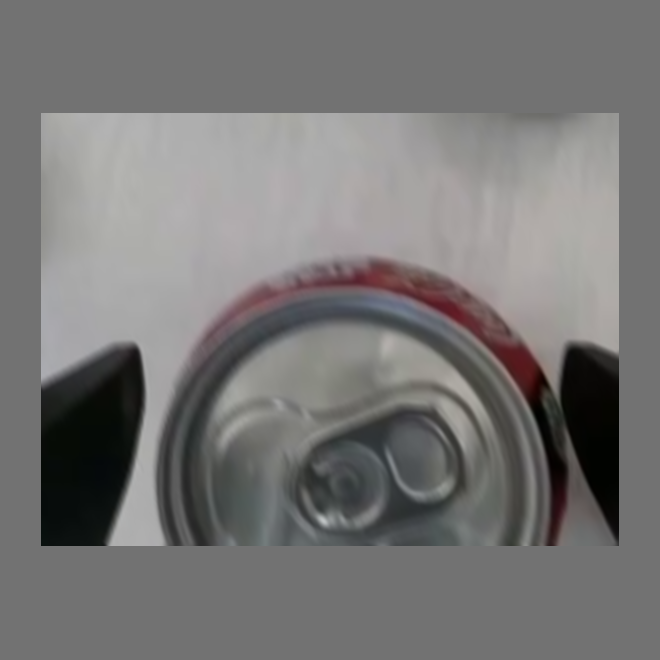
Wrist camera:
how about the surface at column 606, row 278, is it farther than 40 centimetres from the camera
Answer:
no
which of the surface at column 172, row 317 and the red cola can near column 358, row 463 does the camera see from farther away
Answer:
The surface at column 172, row 317, it's more distant.
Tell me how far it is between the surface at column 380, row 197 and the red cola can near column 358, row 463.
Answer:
Roughly 13.3 centimetres.
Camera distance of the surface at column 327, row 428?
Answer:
Approximately 9.5 centimetres.
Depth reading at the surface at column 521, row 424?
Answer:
About 9.6 centimetres from the camera.
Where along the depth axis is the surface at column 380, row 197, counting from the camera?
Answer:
About 21.0 centimetres.
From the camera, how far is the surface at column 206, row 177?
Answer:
About 21.7 centimetres from the camera.
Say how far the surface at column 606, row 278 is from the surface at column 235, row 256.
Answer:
Estimated: 11.8 centimetres.
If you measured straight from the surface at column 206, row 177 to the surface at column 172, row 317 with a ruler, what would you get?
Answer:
~5.0 centimetres
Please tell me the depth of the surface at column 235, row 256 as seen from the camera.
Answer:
Roughly 21.6 centimetres.
